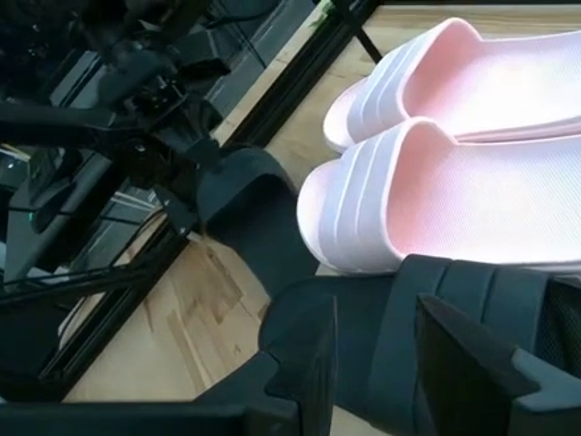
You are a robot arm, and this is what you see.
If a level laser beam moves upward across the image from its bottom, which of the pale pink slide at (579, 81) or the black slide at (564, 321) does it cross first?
The black slide.
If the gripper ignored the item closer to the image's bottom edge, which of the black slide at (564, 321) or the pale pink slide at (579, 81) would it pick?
The pale pink slide.
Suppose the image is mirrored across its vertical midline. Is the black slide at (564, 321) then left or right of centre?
Left.
